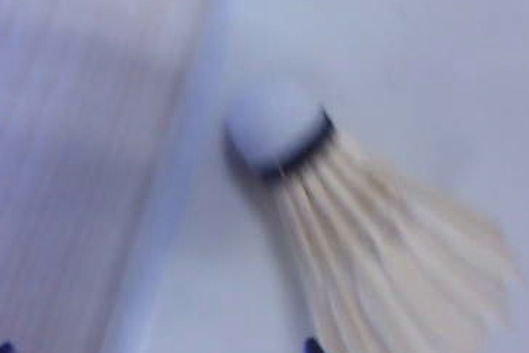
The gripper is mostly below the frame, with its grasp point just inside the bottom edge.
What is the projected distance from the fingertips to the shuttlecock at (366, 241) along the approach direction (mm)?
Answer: 69 millimetres
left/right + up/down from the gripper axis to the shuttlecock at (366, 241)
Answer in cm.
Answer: right by 4.4 centimetres; down by 4.5 centimetres
